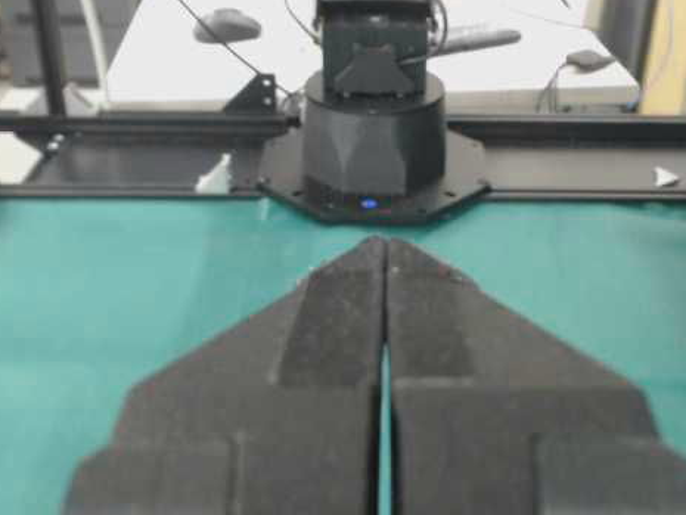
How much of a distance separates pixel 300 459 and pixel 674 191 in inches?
30.90

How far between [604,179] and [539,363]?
2.557 feet

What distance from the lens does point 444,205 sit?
75.8 cm

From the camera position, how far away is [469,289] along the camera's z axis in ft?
0.41

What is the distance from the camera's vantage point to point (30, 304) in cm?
66.2

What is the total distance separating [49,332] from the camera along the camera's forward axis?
0.63m

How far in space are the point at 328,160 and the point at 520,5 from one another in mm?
691

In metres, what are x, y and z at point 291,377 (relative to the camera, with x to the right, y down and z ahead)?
(-0.005, 0.012, 0.099)

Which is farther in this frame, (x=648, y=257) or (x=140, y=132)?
(x=140, y=132)

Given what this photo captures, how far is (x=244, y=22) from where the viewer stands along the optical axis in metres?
1.20

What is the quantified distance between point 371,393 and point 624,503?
0.098 feet

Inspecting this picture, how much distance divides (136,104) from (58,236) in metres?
0.33

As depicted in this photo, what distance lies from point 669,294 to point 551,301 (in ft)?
0.29

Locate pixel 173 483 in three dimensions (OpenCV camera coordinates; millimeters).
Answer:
(-14, 19, 81)

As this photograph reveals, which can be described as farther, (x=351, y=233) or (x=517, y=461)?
(x=351, y=233)

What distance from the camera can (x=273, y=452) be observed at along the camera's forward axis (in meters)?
0.08

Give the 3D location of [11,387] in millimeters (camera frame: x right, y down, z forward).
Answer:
(-198, 78, 585)

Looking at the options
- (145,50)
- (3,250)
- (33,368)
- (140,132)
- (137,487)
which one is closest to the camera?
(137,487)

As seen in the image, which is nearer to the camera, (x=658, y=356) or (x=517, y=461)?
(x=517, y=461)

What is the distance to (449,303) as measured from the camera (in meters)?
0.12

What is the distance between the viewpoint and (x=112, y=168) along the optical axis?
858mm

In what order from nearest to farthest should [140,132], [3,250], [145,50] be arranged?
1. [3,250]
2. [140,132]
3. [145,50]

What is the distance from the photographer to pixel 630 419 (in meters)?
0.09
